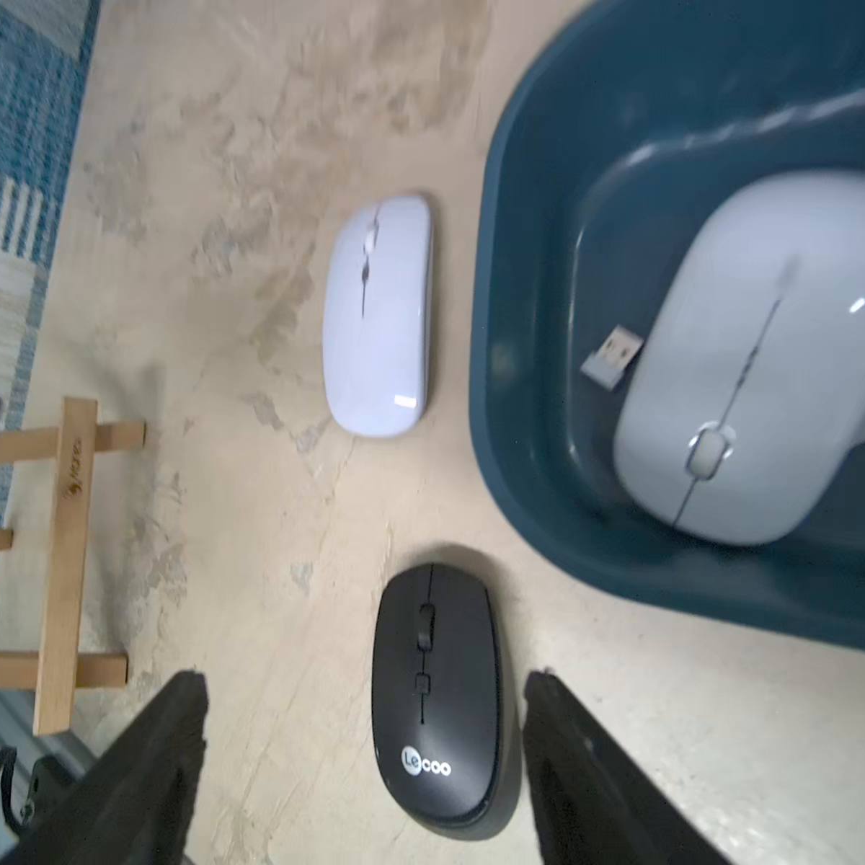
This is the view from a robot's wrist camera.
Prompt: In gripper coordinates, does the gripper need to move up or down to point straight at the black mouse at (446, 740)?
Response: You'd move down.

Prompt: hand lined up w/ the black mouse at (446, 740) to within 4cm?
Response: no

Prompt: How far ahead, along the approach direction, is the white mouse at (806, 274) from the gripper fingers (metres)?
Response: Still 0.081m.

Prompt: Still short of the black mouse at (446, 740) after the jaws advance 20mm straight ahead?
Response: yes

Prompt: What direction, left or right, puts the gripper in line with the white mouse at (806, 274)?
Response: From what I can see, right.

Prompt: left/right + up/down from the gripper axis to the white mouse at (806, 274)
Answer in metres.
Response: You'd move 0.126m to the right and 0.062m up.

